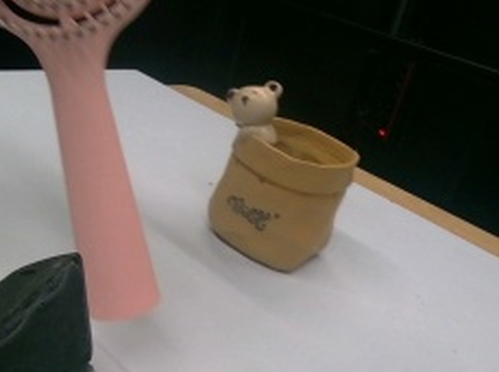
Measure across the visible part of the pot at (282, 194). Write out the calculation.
Physical span ≈ 9.9 cm
Opposite edges: (244, 256), (296, 122)
Apparent span = √((296 - 244)² + (256 - 122)²) = 144 px
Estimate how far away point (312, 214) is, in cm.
28.9
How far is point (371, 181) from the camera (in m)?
0.541
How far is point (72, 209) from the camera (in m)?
0.187
